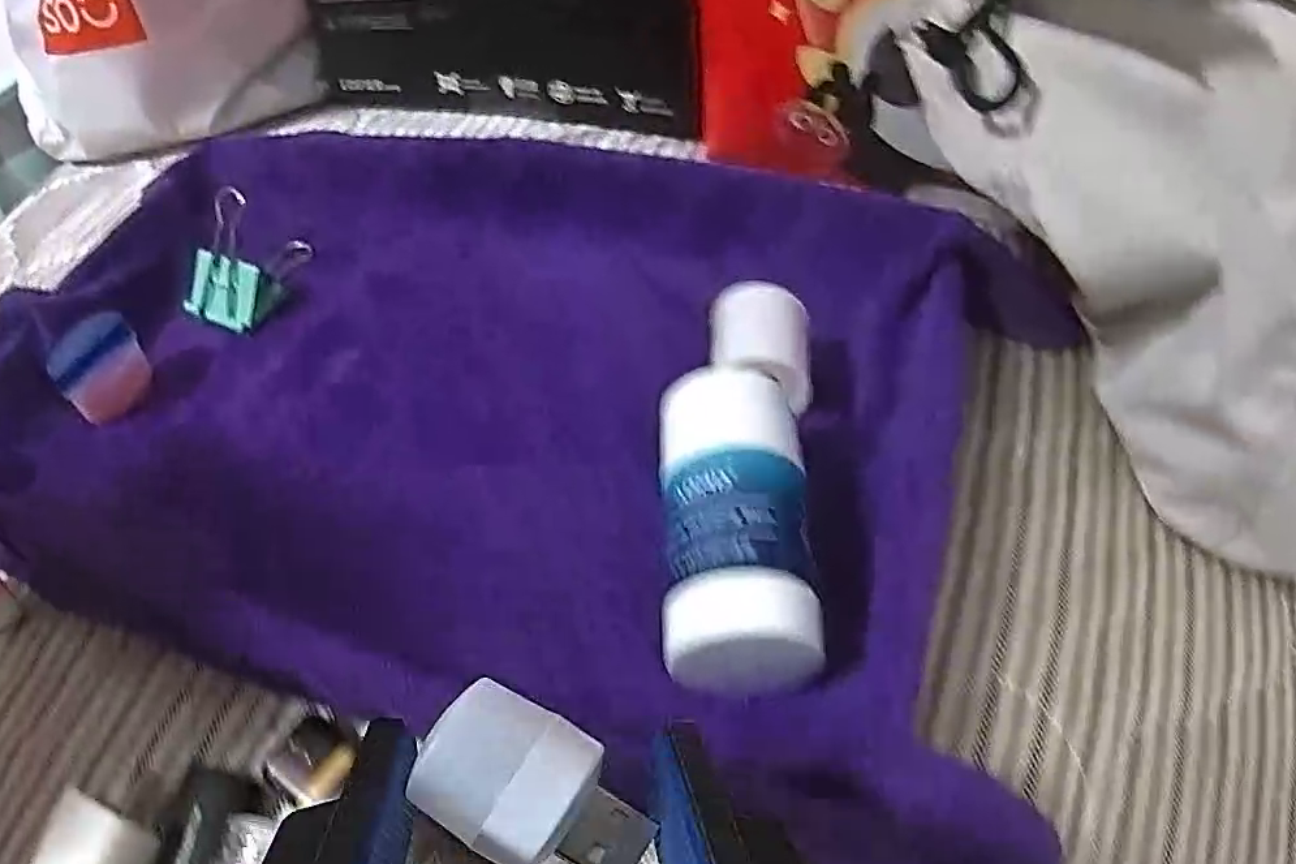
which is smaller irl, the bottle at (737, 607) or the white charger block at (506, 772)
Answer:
the white charger block
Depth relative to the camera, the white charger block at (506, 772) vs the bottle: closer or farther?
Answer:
closer
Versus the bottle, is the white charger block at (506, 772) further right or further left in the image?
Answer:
left
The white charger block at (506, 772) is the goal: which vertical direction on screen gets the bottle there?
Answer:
down
